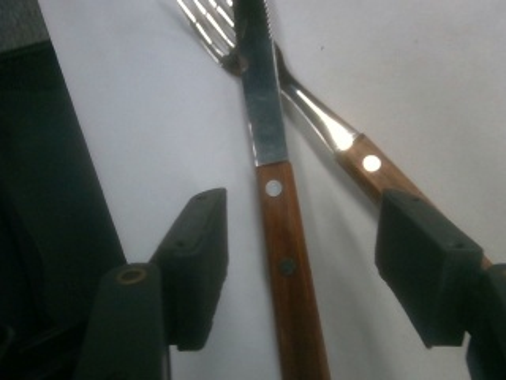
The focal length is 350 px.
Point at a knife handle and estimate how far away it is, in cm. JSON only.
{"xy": [293, 298], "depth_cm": 11.3}
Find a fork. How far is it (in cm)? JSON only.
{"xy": [373, 170], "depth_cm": 12.1}
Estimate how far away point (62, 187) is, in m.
0.19
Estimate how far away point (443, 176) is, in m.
0.13
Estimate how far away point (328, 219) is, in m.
0.13
